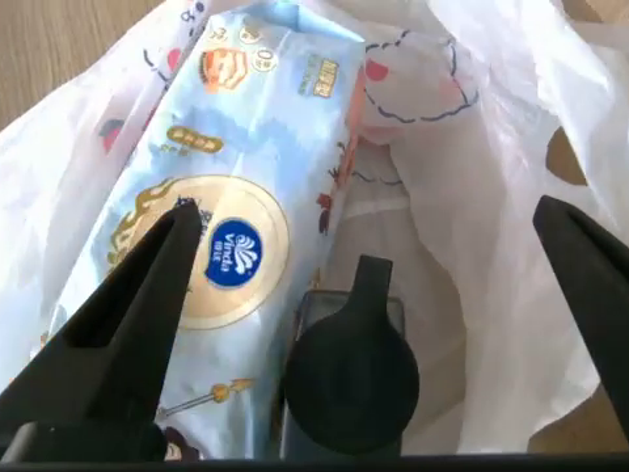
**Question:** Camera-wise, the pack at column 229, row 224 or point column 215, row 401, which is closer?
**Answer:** point column 215, row 401

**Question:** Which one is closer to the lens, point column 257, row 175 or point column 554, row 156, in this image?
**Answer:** point column 257, row 175

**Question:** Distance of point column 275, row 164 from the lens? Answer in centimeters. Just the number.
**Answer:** 16.3

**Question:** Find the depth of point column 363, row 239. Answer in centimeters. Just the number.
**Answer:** 24.9

